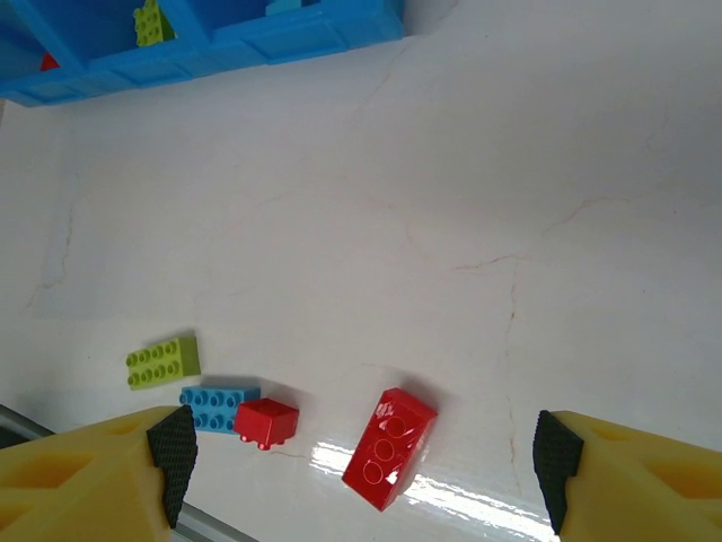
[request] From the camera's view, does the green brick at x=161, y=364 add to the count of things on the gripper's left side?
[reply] yes
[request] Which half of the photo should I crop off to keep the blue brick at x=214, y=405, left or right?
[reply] right
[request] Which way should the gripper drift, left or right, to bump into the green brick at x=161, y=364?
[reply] left
